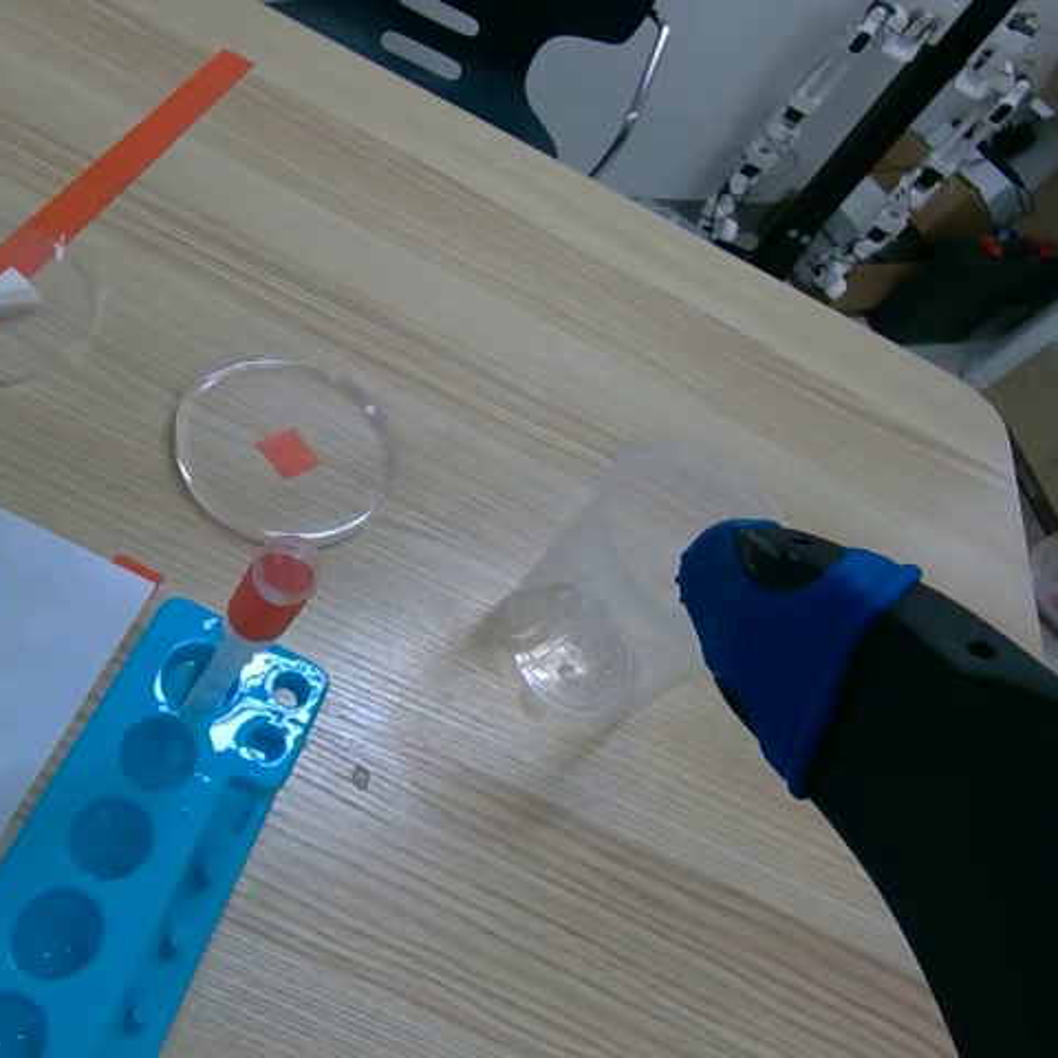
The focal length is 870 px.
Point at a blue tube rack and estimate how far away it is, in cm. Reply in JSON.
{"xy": [76, 953], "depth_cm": 18.5}
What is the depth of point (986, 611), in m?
0.45
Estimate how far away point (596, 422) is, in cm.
42.5
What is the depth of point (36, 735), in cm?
27.0
